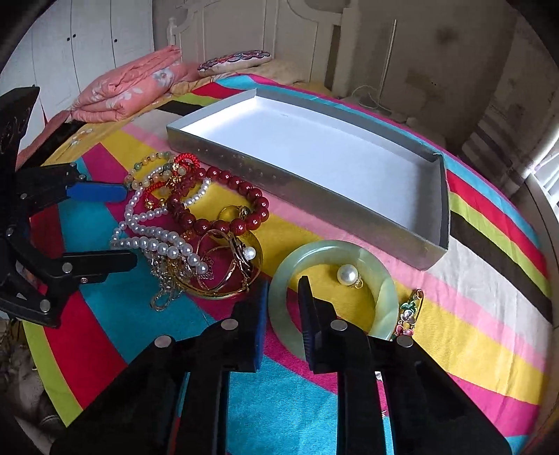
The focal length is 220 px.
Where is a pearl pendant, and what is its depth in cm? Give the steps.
Location: (348, 275)
Edges: (336, 274), (358, 274)
Size in the image = 358 - 336 = 22 px
True size ≈ 1.3 cm
Depth = focal length * true size / size in the image = 220 * 1.3 / 22 = 13.0 cm
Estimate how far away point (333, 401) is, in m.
0.087
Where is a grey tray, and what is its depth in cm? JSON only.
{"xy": [348, 168], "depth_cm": 20.5}
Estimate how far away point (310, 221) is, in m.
0.161
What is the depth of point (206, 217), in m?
0.158
